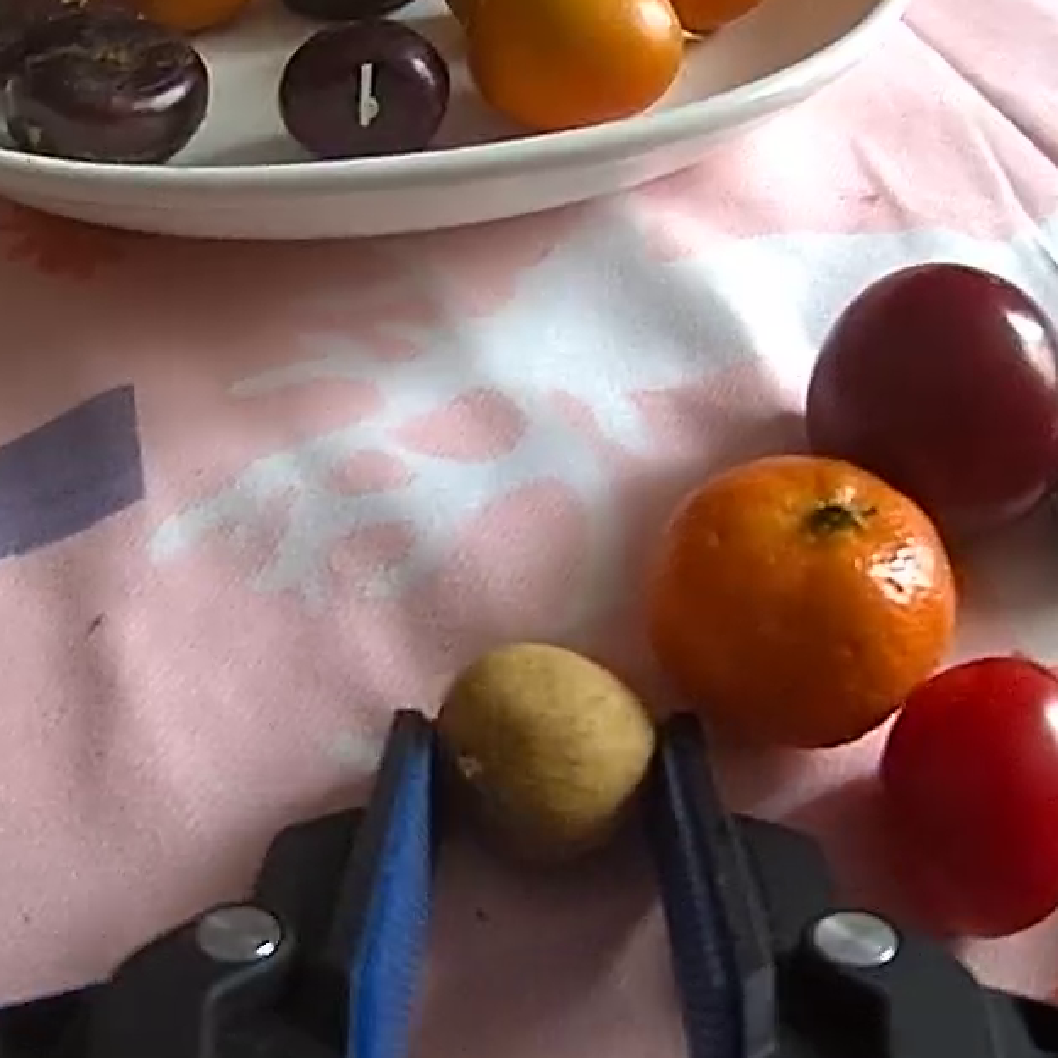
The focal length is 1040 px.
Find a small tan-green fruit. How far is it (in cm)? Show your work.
Pixel: (545, 771)
Opposite edges: (492, 844), (586, 656)
Size in the image = √((586 − 492)² + (844 − 656)²) = 210 px
Actual size ≈ 2.4 cm
Depth = focal length × actual size / size in the image = 1040 × 2.4 / 210 = 11.9 cm
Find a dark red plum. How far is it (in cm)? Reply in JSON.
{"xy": [943, 395], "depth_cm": 13.0}
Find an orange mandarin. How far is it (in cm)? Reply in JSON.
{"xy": [804, 598], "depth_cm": 11.3}
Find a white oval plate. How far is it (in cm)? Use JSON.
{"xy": [813, 82], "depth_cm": 16.7}
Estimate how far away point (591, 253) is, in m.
0.185
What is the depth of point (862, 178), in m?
0.205
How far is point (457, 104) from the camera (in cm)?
19.9
